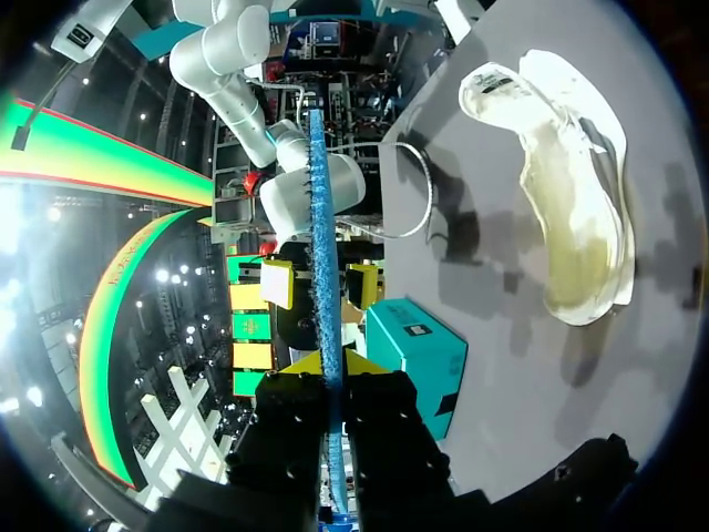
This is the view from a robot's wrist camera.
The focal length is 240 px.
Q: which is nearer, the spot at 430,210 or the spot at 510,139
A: The spot at 510,139
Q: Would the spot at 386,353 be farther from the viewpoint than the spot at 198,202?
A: No
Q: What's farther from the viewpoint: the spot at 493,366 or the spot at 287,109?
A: The spot at 287,109
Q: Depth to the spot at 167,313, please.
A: ~432.3 cm
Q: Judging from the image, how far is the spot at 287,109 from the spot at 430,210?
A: ~236.5 cm
